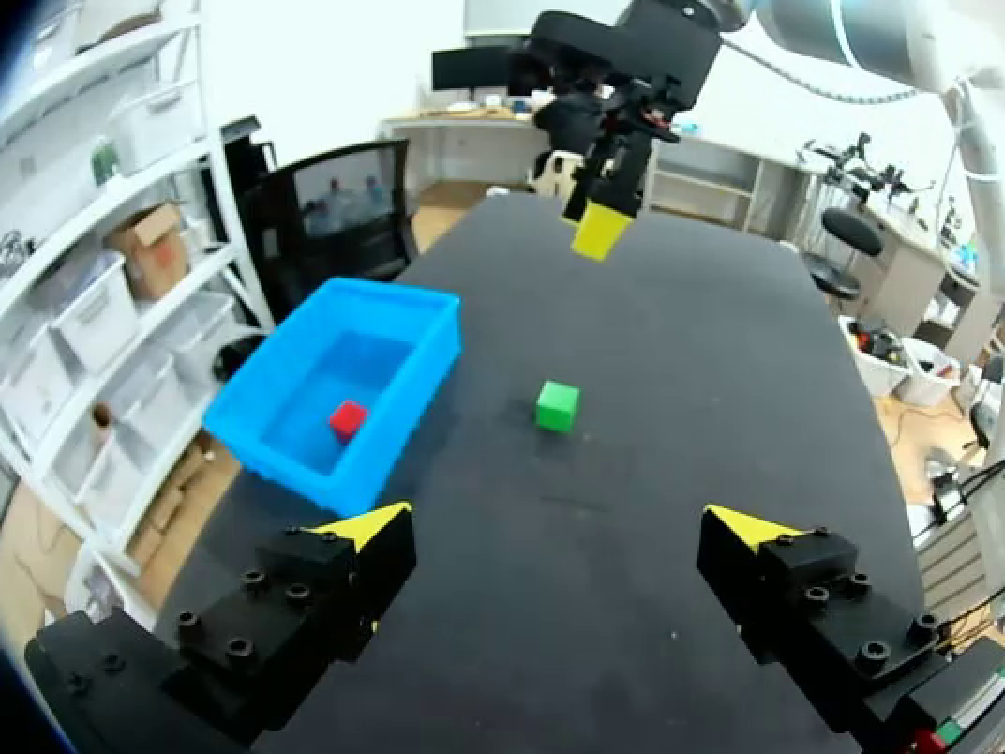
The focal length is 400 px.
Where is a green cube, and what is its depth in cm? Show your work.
Position in the image: (559, 398)
Edge pixels: (551, 430), (562, 384)
Span in pixels = √((562 - 551)² + (430 - 384)²) = 47 px
Actual span ≈ 4.2 cm
Depth = focal length · actual span / span in pixels = 400 · 4.2 / 47 = 35.7 cm
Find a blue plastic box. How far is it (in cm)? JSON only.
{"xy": [375, 346], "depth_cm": 41.6}
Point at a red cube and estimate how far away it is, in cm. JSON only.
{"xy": [345, 421], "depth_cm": 30.3}
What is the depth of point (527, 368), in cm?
41.3
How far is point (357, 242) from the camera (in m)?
1.081
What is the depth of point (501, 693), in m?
0.185
